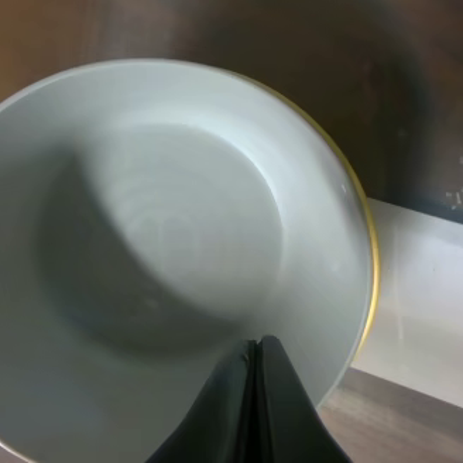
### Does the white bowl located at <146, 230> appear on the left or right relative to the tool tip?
left

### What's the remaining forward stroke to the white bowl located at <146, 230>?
55 millimetres

